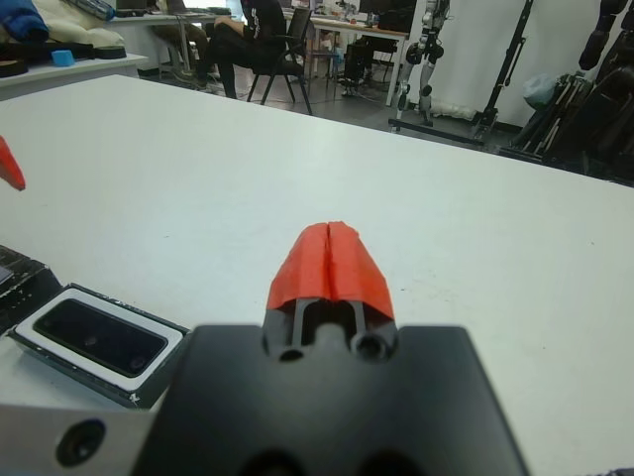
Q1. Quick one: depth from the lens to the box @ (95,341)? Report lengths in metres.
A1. 0.179 metres, roughly.

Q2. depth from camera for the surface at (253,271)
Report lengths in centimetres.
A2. Maybe 26.0 centimetres.

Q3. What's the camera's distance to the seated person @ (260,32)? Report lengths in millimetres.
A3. That's 2118 millimetres.

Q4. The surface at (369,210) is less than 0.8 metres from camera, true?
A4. Yes.

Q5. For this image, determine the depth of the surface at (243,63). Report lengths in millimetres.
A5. Somewhere near 2277 millimetres.

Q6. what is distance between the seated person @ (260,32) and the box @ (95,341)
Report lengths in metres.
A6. Best guess: 2.581 metres.

